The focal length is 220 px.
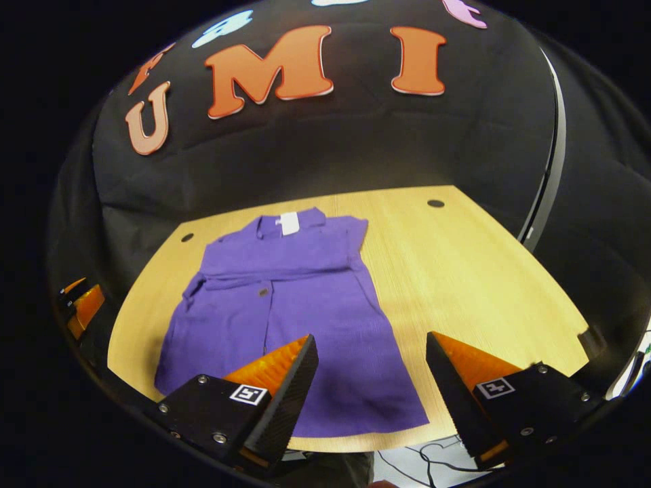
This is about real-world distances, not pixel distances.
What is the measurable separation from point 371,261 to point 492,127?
0.624m

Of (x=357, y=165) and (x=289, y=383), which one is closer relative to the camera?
(x=289, y=383)

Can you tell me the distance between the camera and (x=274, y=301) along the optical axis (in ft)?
1.121

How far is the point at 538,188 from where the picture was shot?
0.496 meters

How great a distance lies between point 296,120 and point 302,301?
1.628ft

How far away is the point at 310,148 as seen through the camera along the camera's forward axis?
22.17 inches

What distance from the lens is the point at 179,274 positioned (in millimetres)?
478

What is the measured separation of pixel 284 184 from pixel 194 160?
32.4 centimetres

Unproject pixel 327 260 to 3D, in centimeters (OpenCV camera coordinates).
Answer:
(0.4, 3.5, 39.9)

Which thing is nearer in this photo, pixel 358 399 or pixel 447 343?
pixel 447 343

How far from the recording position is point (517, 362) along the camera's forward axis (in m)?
0.162

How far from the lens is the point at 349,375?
0.219 m

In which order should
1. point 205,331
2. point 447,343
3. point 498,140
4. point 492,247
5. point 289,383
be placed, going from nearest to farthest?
point 289,383
point 447,343
point 205,331
point 492,247
point 498,140

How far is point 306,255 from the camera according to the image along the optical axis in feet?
1.405

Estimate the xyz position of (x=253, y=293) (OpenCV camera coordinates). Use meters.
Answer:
(-0.129, 0.096, 0.362)

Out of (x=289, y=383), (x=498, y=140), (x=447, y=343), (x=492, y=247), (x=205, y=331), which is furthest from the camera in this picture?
(x=498, y=140)

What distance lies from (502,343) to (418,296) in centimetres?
16.4

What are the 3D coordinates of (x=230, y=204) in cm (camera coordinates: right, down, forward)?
(-34.5, -16.0, 72.0)

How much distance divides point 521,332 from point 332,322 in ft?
0.973

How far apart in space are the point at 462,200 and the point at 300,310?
634mm

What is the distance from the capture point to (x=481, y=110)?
400 mm

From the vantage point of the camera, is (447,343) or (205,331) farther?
(205,331)

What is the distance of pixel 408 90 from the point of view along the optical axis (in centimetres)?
40.0
